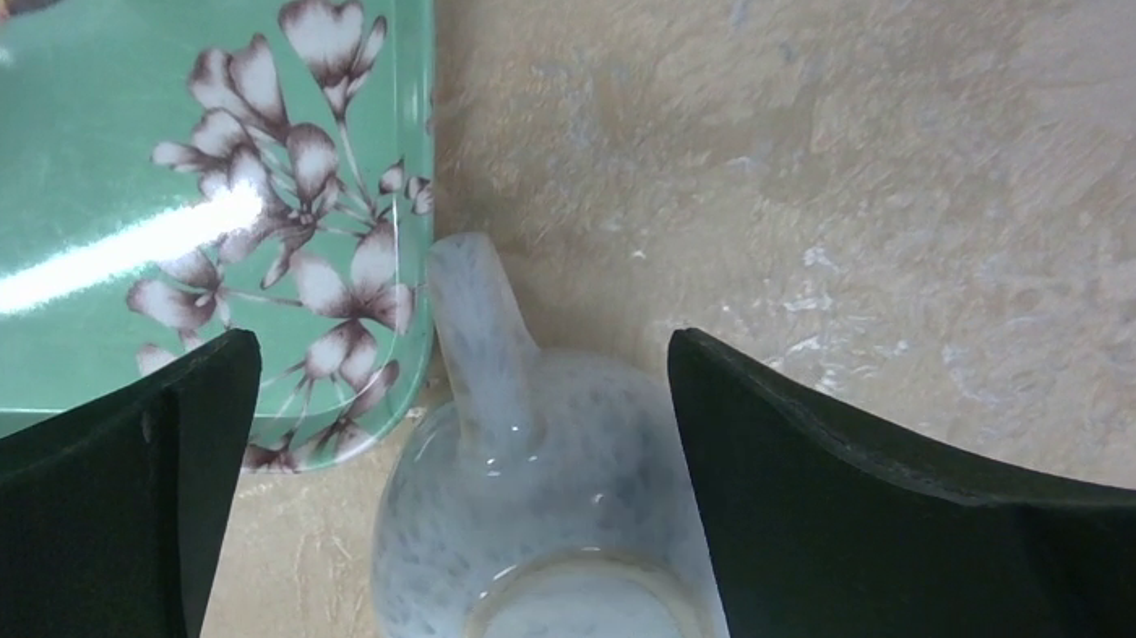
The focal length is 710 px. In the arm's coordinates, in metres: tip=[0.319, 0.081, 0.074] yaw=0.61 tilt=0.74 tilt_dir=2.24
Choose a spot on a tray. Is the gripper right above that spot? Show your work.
Tray: at (163, 190)
Spot straight below the gripper: (463, 343)
Error right in the picture ≈ -0.092 m
Error up in the picture ≈ 0.029 m
Picture right, in the arm's axes = (cos(yaw), sin(yaw)) = (cos(0.61), sin(0.61)) = (0.820, 0.573)
Picture up, in the arm's axes = (-sin(yaw), cos(yaw)) = (-0.573, 0.820)
Move = error right × picture right + error up × picture up = -0.092 × (0.820, 0.573) + 0.029 × (-0.573, 0.820) = (-0.092, -0.029) m
Goal = tip + move = (0.319, 0.081) + (-0.092, -0.029) = (0.227, 0.052) m
Length of the move = √((-0.092)² + (-0.029)²) = 0.096 m
Lined up (within 0.02 m)? 0.096 ≥ 0.02, so no
